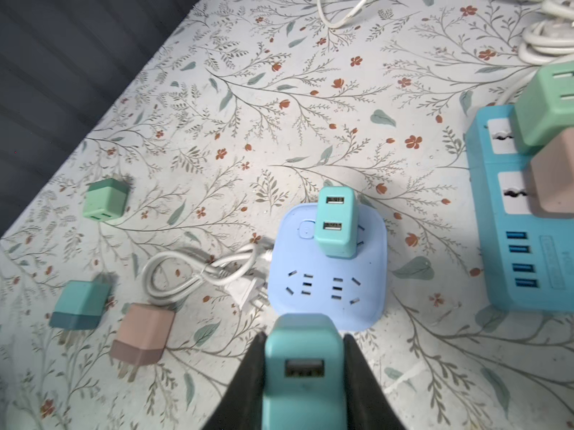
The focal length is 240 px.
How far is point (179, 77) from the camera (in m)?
0.416
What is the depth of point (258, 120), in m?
0.326
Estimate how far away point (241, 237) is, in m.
0.267
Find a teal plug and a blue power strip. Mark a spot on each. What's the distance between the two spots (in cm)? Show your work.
Teal plug: at (336, 211), depth ~ 16.7 cm
Blue power strip: at (537, 269), depth ~ 16.2 cm
Difference in the image plane ~ 14.0 cm
Depth difference = 16.7 - 16.2 = 0.5 cm
Distance = sqrt(difference in the image plane**2 + depth difference**2) = sqrt(14.0**2 + 0.5**2) = 14.0 cm
